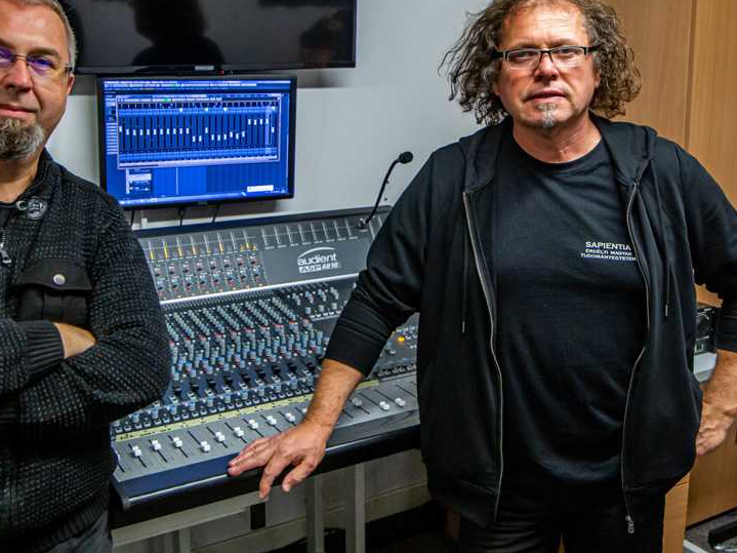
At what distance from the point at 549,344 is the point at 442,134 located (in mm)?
1457

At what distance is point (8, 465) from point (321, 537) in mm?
1707

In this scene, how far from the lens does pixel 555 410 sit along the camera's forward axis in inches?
68.0

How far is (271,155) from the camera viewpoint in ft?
8.34

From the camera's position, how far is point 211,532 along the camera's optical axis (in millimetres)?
2786

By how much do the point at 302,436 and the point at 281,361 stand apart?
0.36 m

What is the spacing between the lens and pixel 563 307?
1715 millimetres

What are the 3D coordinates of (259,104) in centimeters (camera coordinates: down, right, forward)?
(-48, -30, 249)

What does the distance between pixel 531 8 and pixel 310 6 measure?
35.6 inches

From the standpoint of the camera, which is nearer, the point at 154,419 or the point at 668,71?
the point at 154,419

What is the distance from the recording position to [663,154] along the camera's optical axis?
1.82 meters

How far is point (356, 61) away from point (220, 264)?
85 centimetres

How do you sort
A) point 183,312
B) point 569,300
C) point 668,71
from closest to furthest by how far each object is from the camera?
point 569,300, point 183,312, point 668,71

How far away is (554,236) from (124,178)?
3.81ft

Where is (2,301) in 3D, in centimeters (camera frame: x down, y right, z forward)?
(4, -59, 141)

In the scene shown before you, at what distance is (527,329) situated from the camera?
172 cm

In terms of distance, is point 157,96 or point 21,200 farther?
point 157,96

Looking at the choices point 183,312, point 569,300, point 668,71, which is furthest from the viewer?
point 668,71

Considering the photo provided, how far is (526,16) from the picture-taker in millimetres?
1790

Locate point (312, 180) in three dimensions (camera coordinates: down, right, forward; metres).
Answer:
(-0.30, -0.17, 2.74)

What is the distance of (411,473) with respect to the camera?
327 cm

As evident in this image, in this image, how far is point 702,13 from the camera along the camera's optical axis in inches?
109
